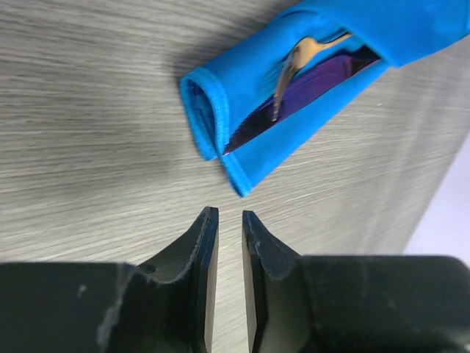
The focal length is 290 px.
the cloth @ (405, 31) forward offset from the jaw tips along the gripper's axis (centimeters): 13
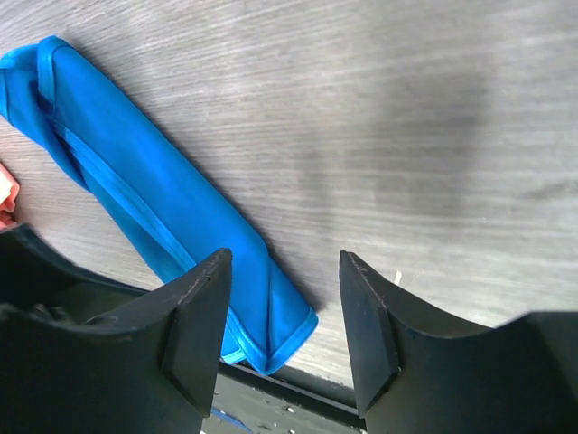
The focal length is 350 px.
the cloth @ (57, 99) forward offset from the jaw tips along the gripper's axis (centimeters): 13
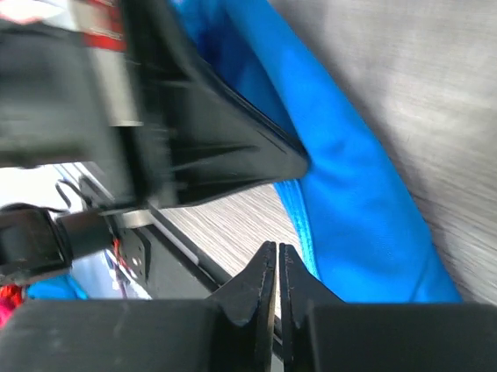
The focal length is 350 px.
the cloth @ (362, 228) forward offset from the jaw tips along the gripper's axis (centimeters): 3
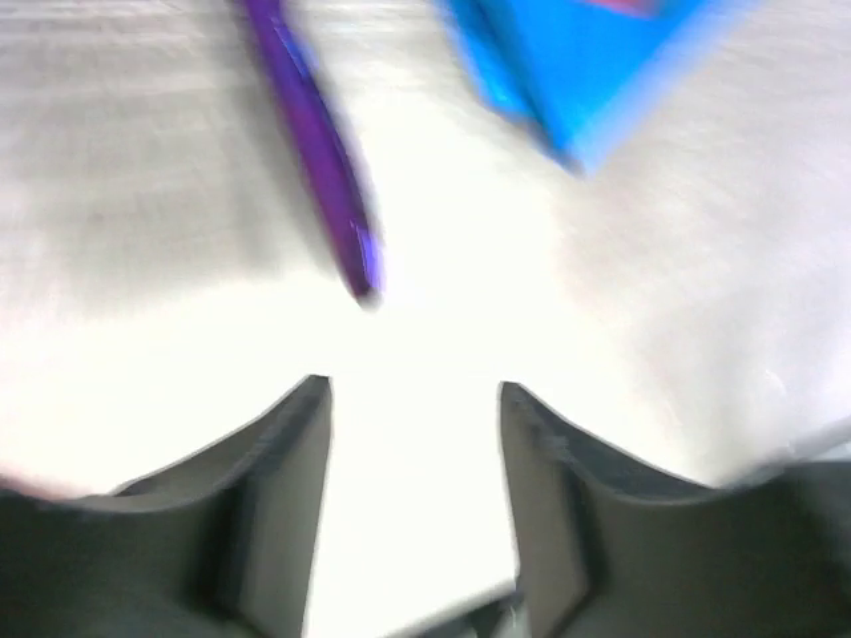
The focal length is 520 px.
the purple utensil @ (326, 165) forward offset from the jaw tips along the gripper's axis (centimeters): 6
